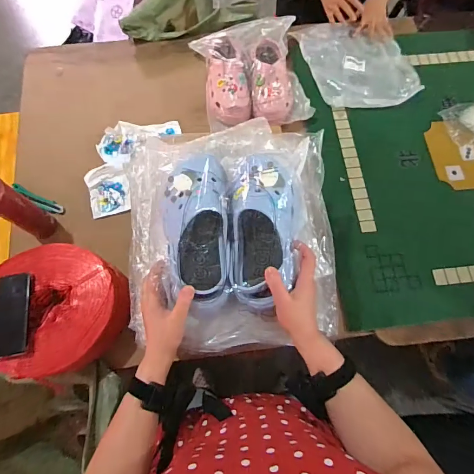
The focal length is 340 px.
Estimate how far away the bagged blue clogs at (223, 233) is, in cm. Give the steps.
Edge pixels: (236, 125), (236, 350)
True span ~ 37.4 cm
Span in the image = 350 - 125 = 225 px
Depth = focal length * true span / span in the image = 340 * 37.4 / 225 = 56.5 cm
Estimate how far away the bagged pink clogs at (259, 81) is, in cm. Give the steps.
Edge pixels: (189, 43), (294, 20)
True span ~ 30.7 cm
Span in the image = sqrt((294 - 189)**2 + (43 - 20)**2) = 107 px
Depth = focal length * true span / span in the image = 340 * 30.7 / 107 = 97.6 cm
